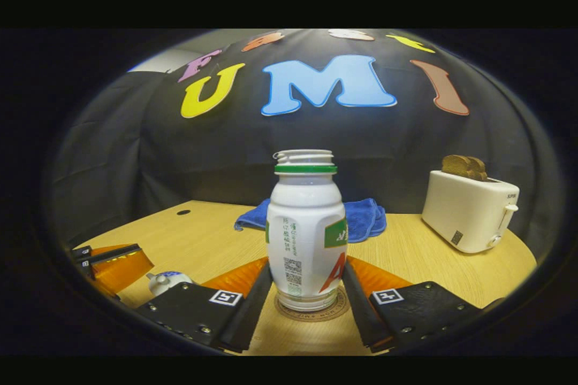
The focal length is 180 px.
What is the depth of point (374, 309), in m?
0.07
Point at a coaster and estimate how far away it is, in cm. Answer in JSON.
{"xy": [329, 313], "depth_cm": 14.2}
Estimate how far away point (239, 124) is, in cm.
45.4
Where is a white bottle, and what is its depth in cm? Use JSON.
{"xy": [305, 210], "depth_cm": 9.9}
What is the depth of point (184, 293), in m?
0.07
